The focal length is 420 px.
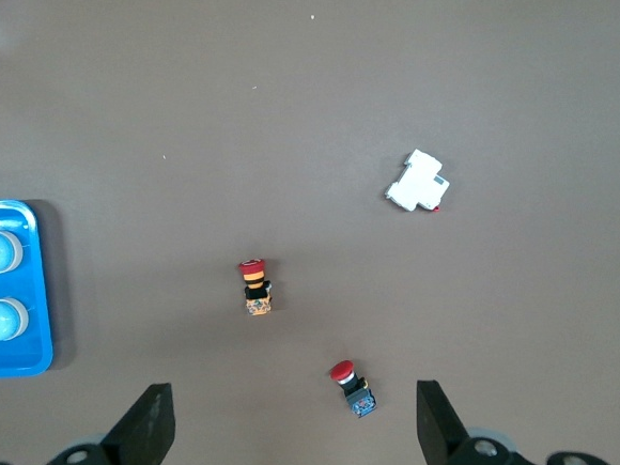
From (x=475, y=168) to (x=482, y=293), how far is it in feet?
0.608

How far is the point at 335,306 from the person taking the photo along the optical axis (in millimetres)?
621

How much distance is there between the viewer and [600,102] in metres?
0.574

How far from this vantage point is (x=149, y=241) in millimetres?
628

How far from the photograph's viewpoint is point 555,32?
22.43 inches

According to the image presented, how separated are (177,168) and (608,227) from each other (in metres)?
0.638

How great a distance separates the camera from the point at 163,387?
0.476 ft

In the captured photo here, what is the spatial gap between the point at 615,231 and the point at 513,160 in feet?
0.603

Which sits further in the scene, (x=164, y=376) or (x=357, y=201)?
(x=164, y=376)

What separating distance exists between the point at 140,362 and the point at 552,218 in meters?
0.659

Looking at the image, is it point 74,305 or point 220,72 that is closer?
point 220,72

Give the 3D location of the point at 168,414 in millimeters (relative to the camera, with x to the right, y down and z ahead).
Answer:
(-49, 63, 144)

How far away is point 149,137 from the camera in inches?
24.20

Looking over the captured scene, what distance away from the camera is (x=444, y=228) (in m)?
0.602

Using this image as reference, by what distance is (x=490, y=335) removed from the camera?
611mm

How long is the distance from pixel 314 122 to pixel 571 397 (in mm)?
569

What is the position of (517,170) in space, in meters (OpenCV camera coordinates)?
(0.301, -0.090, 0.589)

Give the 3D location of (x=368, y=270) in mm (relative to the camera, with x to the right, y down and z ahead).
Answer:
(87, 57, 614)

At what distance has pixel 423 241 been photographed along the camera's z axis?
60.5 centimetres

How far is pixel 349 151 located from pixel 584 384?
503 mm

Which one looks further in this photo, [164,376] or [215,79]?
[164,376]
